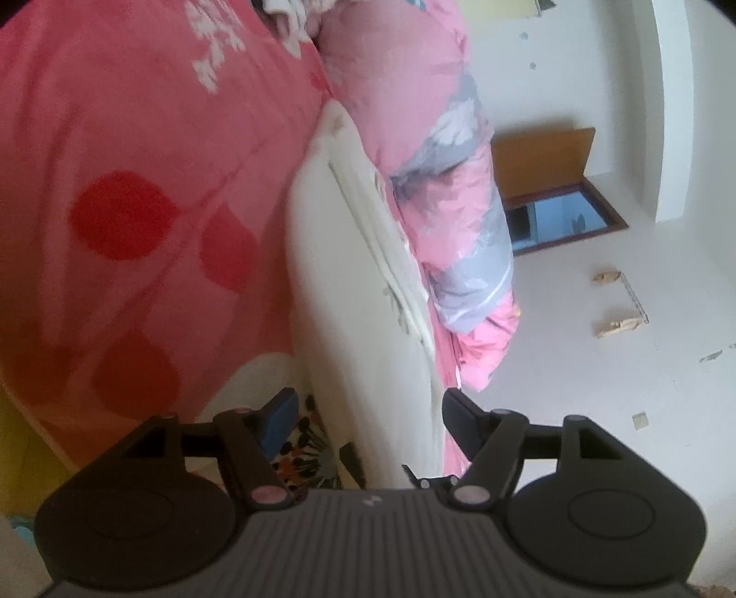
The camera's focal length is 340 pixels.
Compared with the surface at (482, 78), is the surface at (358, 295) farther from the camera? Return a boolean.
False
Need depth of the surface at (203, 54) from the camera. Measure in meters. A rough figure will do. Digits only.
0.16
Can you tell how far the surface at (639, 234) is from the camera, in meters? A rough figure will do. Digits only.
2.00
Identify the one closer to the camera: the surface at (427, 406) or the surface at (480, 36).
surface at (427, 406)
